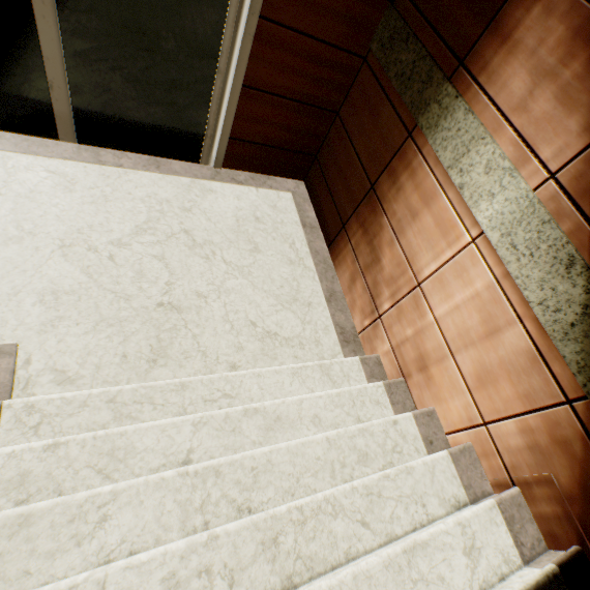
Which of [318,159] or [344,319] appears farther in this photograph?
[318,159]

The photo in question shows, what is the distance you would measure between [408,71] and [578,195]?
1556 mm

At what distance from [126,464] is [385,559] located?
4.14 ft

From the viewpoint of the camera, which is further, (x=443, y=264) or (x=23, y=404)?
(x=443, y=264)

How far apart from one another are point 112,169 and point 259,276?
159cm

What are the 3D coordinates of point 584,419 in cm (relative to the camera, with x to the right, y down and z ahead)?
(137, 59, 151)

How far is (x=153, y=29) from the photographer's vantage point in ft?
8.47

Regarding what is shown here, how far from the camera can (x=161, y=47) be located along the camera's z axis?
2.69m

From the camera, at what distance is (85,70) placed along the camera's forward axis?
2704 mm

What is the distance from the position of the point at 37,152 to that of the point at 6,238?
0.90 meters

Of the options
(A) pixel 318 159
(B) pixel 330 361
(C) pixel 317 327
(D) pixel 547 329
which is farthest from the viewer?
(A) pixel 318 159

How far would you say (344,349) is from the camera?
9.55 ft

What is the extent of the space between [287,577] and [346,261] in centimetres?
247

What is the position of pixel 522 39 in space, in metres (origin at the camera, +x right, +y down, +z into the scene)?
(1.21, -1.35, 1.78)

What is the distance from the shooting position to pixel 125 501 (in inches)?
55.0

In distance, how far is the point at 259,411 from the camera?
1.99m

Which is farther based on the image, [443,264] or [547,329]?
[443,264]

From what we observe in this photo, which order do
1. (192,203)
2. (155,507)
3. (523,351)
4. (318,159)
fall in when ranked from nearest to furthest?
(155,507) → (523,351) → (192,203) → (318,159)

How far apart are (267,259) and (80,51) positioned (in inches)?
81.7

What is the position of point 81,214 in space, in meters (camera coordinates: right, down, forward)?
(-1.66, -0.62, 2.64)

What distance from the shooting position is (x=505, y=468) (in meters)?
1.84

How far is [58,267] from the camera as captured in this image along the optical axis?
2355 millimetres

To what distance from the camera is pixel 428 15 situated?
7.67 feet
